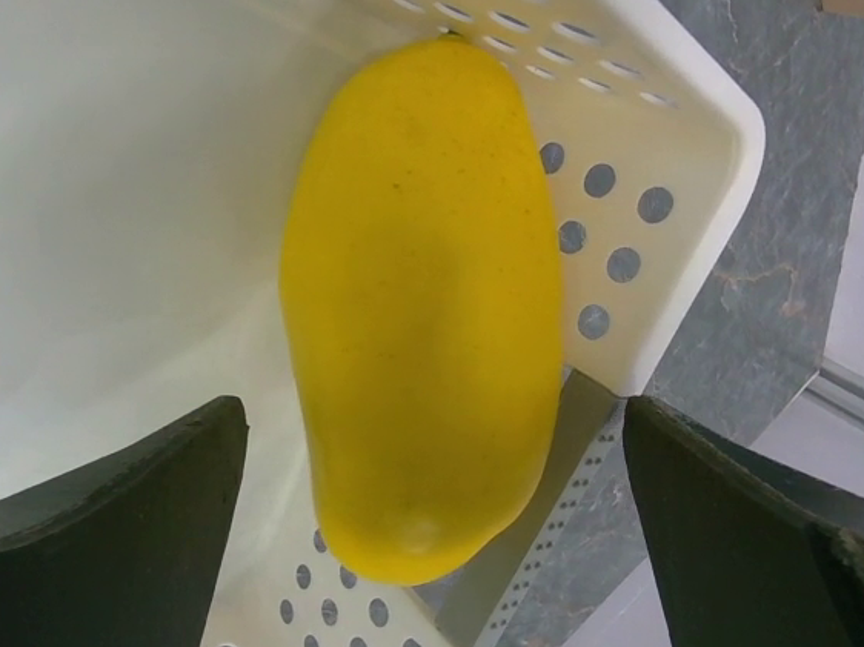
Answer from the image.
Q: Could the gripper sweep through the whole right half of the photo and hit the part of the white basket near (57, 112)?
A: no
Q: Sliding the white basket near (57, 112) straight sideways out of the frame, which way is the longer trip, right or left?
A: right
